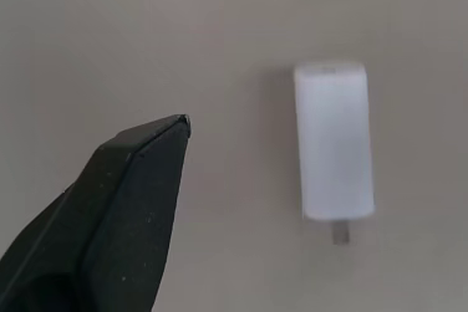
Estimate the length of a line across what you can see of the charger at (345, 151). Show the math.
True span ≈ 2.2 cm
Edge pixels: (299, 155), (371, 150)
Span in pixels = √((371 − 299)² + (155 − 150)²) = 72 px
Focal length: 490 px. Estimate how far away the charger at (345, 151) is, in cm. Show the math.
Distance from the camera = focal length × true span ÷ span in pixels = 490 × 2.2 ÷ 72 = 15.0 cm
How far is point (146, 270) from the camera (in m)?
0.076
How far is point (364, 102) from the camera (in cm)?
14.8
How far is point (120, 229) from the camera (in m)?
0.067
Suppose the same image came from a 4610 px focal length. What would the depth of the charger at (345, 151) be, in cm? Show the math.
Distance from the camera = focal length × true span ÷ span in pixels = 4610 × 2.2 ÷ 72 = 140.9 cm
